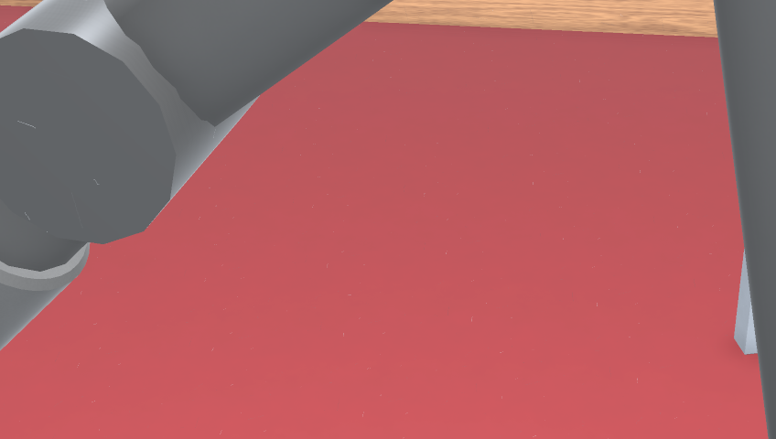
**Question:** Checking: how far is point <357, 126> from my camera right now (feet)?
**Answer:** 9.3 feet

**Question:** Estimate how far from the lens point <487, 251> is. (in feet)
**Answer:** 7.9 feet

**Question:** Could you work out the distance between point <748, 358> and point <427, 291> (feet)?
**Answer:** 1.7 feet

**Question:** please estimate depth for point <427, 291>
(in feet)
**Answer:** 7.6 feet

**Question:** depth from camera for point <748, 358>
(in feet)
**Answer:** 7.0 feet

